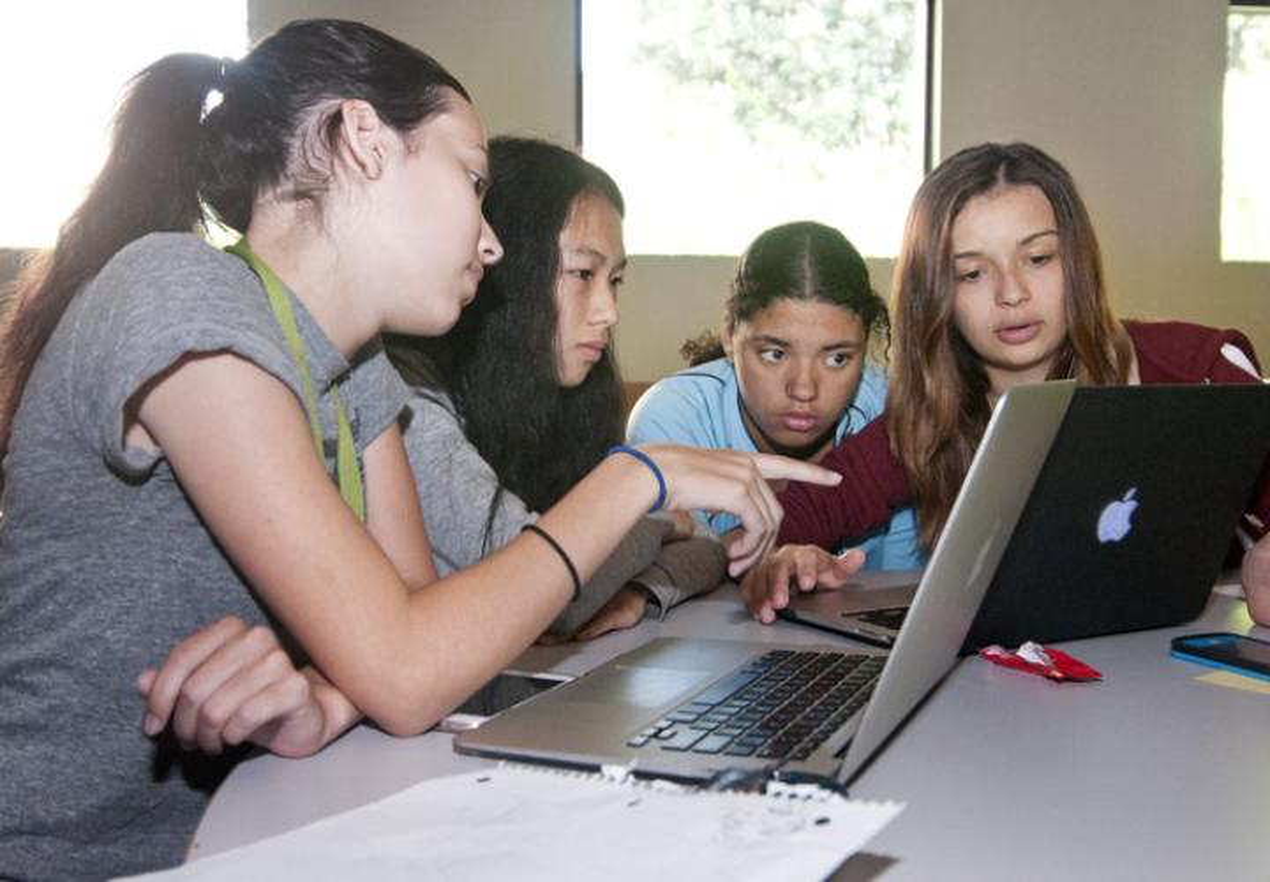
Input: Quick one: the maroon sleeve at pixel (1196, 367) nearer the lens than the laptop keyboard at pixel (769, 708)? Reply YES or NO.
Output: NO
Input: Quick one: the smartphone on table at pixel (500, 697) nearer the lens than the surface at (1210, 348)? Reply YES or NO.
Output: YES
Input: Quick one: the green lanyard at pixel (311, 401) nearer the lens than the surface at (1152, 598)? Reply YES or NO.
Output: YES
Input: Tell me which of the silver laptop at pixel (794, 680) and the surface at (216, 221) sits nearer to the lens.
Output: The silver laptop at pixel (794, 680)
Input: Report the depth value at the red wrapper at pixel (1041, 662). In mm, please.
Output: 1150 millimetres
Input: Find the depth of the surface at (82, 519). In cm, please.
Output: 111.7 centimetres
